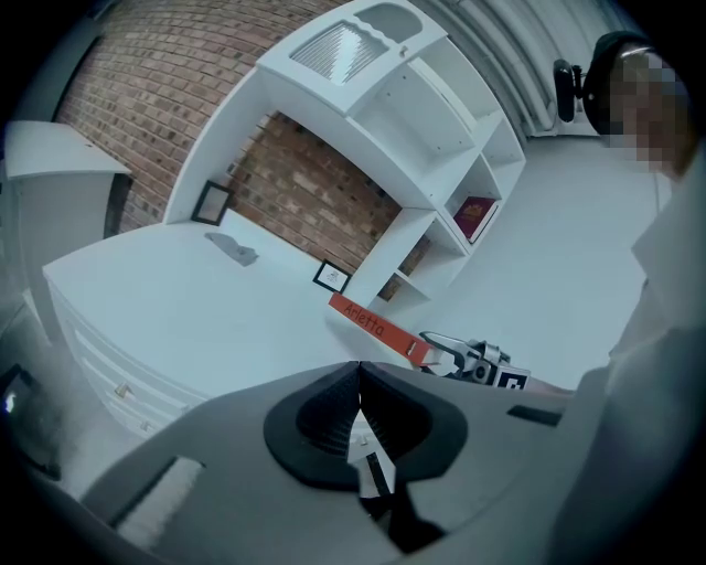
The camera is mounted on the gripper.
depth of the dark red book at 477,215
Close to 59 centimeters.
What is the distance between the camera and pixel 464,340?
Around 81 centimeters.
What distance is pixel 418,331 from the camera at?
The depth is 107 centimeters.
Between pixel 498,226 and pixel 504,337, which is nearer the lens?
Pretty sure it's pixel 504,337.
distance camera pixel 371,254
75 centimeters.
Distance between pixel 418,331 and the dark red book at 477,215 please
It comes to 79 centimeters.
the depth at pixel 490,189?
The camera is 58 centimeters from pixel 490,189.
